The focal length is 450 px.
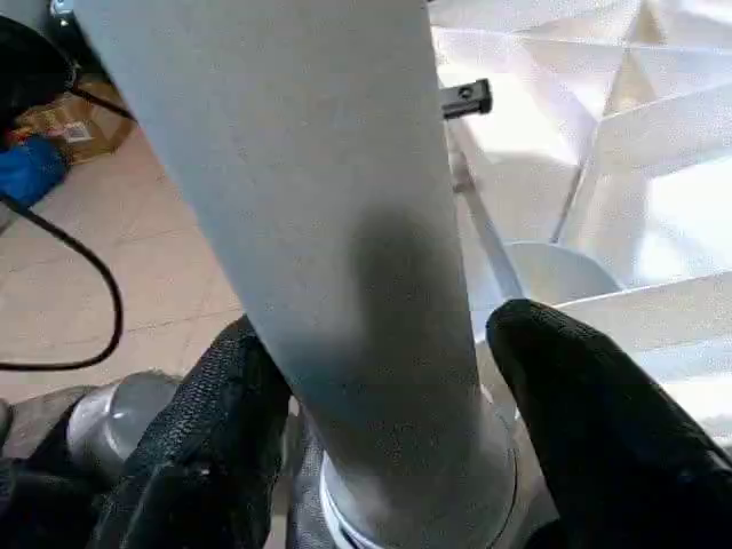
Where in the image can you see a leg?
(309, 195)

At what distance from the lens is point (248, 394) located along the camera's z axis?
0.251ft

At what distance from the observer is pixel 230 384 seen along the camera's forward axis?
76mm

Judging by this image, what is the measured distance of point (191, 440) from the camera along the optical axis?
6.6cm
